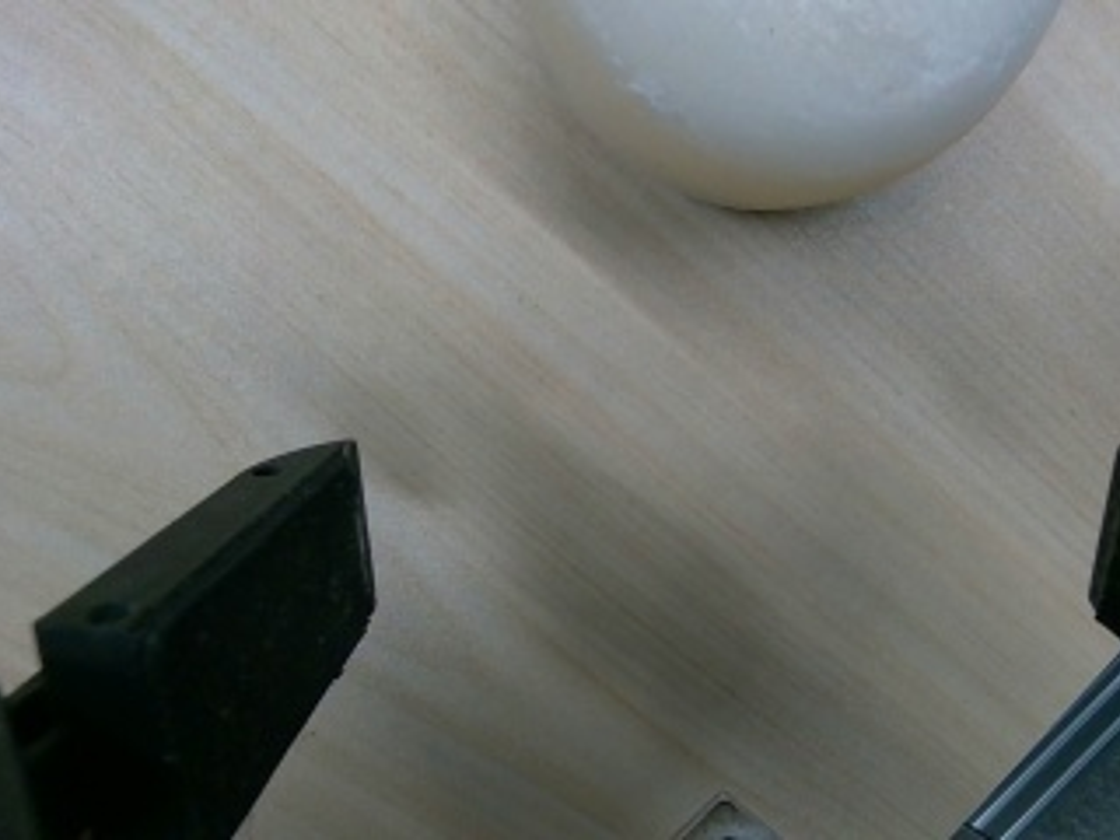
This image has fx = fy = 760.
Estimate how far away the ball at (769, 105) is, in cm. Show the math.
Physical size ≈ 4.9 cm
Edge pixels: (572, 105), (992, 105)
Apparent size = 992 - 572 = 420 px
Depth = focal length · physical size / apparent size = 760 · 4.9 / 420 = 8.9 cm
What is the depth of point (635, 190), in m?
0.118
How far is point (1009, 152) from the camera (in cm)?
12.3
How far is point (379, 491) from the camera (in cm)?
12.3
